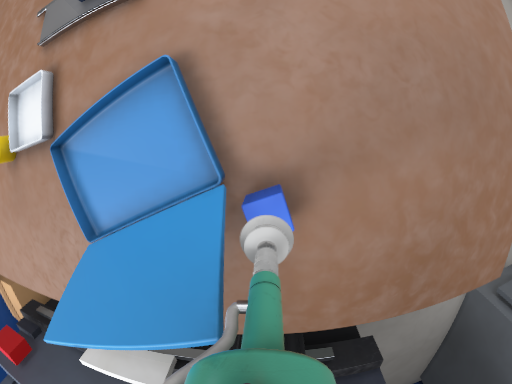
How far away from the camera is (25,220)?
1.112ft

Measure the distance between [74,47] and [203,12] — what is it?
0.25 metres

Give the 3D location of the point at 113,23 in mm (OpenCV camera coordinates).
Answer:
(-228, -269, 242)

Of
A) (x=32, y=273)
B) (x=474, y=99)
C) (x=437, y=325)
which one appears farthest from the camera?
(x=437, y=325)

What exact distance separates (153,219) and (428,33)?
49.1 centimetres

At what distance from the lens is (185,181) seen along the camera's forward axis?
29.3 cm

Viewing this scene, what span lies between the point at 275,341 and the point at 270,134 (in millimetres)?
239

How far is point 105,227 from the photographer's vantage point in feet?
1.04

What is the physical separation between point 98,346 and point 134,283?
7.1 centimetres

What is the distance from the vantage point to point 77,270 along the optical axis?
0.803ft

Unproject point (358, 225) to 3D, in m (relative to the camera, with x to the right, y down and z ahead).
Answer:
(0.145, 0.047, 0.298)

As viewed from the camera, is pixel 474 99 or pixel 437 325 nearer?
pixel 474 99

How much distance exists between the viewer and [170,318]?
0.13 metres

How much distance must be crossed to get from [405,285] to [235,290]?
297mm

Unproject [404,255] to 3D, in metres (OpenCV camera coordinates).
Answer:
(0.241, 0.103, 0.306)

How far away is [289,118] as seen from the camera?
0.887ft

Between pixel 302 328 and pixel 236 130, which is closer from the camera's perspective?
pixel 236 130

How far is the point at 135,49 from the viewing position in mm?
254

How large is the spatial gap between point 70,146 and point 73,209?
106 mm

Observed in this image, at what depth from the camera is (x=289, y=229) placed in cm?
18.2

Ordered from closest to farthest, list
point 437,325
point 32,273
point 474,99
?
point 474,99
point 32,273
point 437,325

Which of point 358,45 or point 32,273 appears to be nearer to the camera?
point 358,45

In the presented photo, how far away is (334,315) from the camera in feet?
1.11
